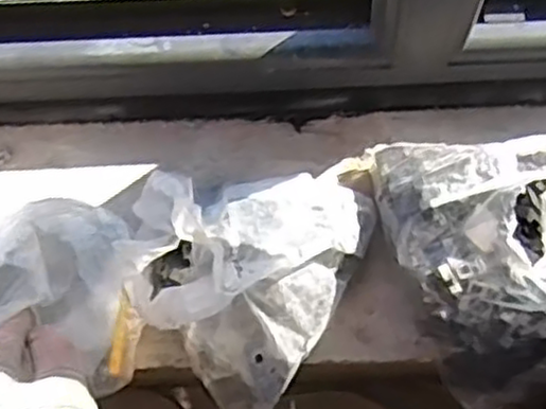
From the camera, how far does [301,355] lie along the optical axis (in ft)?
1.788

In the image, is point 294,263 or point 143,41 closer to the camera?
point 294,263

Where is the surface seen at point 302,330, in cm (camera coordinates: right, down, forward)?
(2.2, 9.0, 53.9)

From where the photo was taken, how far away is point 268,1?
61.0 centimetres

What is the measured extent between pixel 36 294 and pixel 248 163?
0.682ft

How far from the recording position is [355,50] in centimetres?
57.4

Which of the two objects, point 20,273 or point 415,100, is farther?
point 415,100

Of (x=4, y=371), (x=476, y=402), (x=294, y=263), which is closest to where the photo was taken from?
(x=4, y=371)

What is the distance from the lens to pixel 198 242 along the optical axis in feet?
1.518

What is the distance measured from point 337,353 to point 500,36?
0.269 metres

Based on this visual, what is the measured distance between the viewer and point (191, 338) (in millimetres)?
551

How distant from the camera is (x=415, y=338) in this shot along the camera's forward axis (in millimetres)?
565

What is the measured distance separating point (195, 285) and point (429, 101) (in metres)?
0.276

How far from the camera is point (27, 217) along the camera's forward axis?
513 millimetres

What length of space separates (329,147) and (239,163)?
0.077 m

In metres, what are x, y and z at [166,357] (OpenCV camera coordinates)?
(-0.081, 0.118, 0.583)

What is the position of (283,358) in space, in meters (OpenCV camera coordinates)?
(0.008, 0.110, 0.535)

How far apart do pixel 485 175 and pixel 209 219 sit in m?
0.198

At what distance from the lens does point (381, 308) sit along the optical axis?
22.88 inches

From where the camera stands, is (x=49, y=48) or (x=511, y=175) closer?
(x=511, y=175)

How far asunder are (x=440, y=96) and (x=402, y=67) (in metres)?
0.064

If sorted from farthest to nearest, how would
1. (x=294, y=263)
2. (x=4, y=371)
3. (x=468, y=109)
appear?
1. (x=468, y=109)
2. (x=294, y=263)
3. (x=4, y=371)

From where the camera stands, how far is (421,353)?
56.3 centimetres
